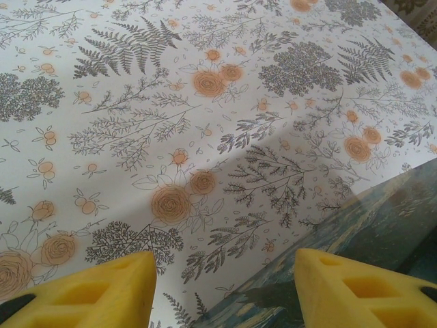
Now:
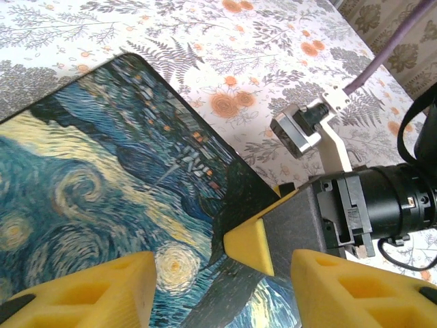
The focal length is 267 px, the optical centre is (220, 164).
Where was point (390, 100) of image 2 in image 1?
[400, 47]
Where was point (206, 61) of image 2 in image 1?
[183, 37]
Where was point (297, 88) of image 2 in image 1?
[290, 51]
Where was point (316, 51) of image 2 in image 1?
[308, 5]
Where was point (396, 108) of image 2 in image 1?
[408, 55]
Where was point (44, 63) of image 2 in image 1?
[3, 68]
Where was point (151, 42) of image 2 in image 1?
[120, 26]
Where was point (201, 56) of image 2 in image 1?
[177, 32]
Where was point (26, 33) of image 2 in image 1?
out of view
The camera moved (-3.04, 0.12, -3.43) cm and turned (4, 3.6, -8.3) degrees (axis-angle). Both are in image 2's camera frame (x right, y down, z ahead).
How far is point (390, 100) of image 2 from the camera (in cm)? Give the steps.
Same point in image 1: (400, 47)
Lens distortion: small
With the camera's turn undone = (400, 47) rotated by (-4, -3.6, 8.3) degrees = (385, 97)
Parallax in x = 385 - 390 = -5 px, too small to triangulate
Depth by eye ~ 56.8 cm
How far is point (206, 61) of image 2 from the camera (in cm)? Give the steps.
Same point in image 1: (183, 37)
Lens distortion: small
With the camera's turn undone = (183, 37) rotated by (-4, -3.6, 8.3) degrees = (184, 53)
Parallax in x = 184 - 206 = -22 px
Pixels from centre = 184 - 220 = -36 px
Depth = (focal length * move right - pixels from centre * move ahead) / parallax = (267 * (-3.04) - (-36) * (-3.43)) / (-22) = (-811.68 - 123.48) / (-22) = -935.16 / (-22) = 42.5 cm
